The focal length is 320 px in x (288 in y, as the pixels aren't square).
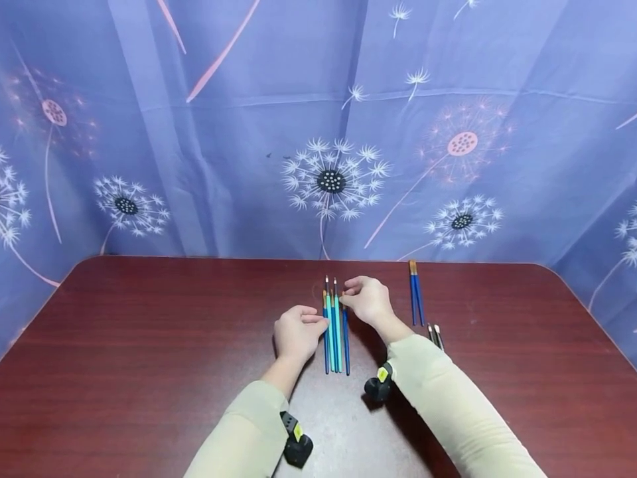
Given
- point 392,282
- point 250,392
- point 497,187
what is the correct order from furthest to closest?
point 392,282
point 497,187
point 250,392

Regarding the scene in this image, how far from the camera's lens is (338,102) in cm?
42.9

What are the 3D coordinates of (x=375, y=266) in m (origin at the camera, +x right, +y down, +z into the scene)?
(0.123, 0.068, 0.692)

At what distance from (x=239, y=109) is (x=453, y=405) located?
487mm

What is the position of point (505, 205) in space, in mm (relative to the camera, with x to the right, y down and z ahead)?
(339, -68, 591)

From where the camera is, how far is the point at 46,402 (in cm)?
41.5

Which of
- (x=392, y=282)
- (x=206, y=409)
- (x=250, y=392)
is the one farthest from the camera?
(x=392, y=282)

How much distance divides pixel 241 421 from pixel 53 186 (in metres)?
0.523

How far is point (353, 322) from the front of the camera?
55.4 centimetres

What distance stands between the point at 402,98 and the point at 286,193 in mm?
237

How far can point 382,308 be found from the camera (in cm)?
49.2

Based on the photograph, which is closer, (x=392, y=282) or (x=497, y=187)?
(x=497, y=187)

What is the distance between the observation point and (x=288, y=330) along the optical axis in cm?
47.7

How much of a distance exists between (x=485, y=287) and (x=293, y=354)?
426mm

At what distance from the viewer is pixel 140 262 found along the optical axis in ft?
2.135

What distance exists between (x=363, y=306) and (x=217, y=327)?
0.829ft

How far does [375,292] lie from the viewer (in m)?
0.515

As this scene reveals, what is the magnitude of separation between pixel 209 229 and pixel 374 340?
0.376 meters

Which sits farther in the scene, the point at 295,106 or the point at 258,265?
the point at 258,265

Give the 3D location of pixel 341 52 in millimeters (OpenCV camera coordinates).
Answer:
(27, -249, 380)

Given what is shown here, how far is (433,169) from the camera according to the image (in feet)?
1.729

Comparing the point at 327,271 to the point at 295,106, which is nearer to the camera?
the point at 295,106

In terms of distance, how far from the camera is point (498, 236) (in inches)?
25.48
